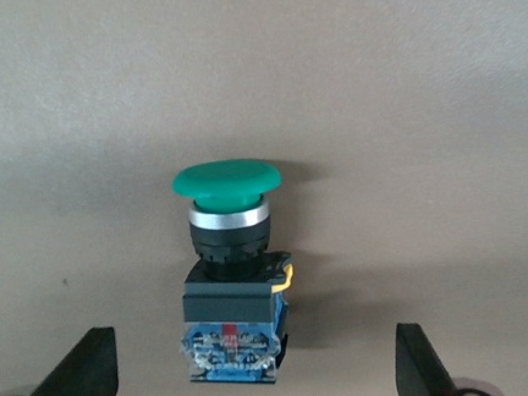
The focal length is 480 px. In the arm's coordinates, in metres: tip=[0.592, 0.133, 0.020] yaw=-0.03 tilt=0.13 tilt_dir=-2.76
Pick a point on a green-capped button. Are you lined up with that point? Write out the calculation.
Green-capped button: at (224, 187)
Where the gripper would land: (260, 331)
Error right in the picture ≈ -0.011 m
Error up in the picture ≈ 0.053 m
Picture right, in the arm's axes = (cos(yaw), sin(yaw)) = (cos(-0.03), sin(-0.03)) = (1.000, -0.030)
Picture up, in the arm's axes = (-sin(yaw), cos(yaw)) = (0.030, 1.000)
Move = error right × picture right + error up × picture up = -0.011 × (1.000, -0.030) + 0.053 × (0.030, 1.000) = (-0.009, 0.053) m
Target = tip + move = (0.592, 0.133) + (-0.009, 0.053) = (0.583, 0.186) m
Length of the move = √((-0.009)² + 0.053²) = 0.054 m
Lined up (within 0.02 m)? 0.054 ≥ 0.02, so no
